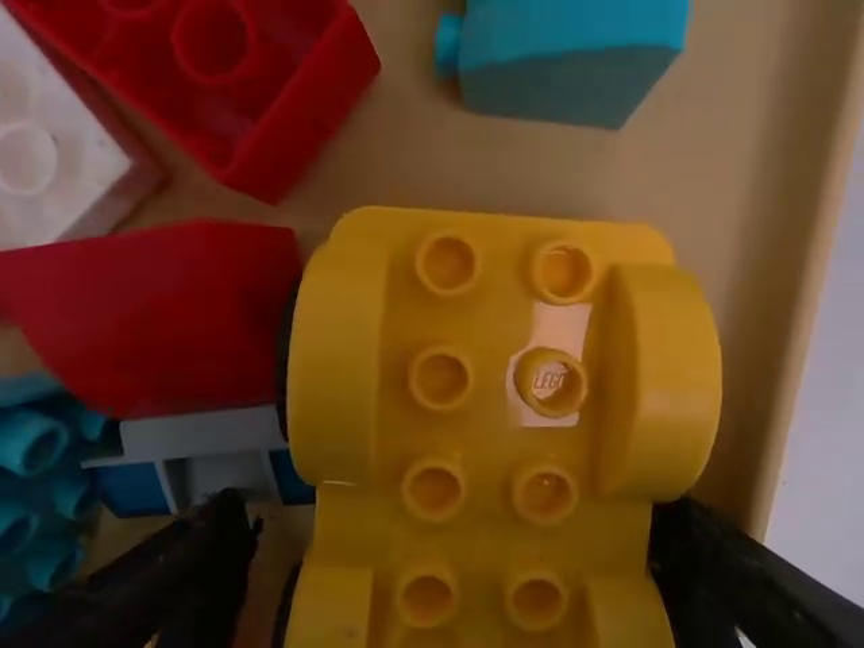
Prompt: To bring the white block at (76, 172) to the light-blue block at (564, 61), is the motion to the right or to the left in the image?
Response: right

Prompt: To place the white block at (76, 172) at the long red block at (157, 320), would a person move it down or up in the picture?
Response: down

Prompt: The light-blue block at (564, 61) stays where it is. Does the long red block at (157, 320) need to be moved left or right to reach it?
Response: right

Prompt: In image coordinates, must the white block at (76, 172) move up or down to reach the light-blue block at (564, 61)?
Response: up

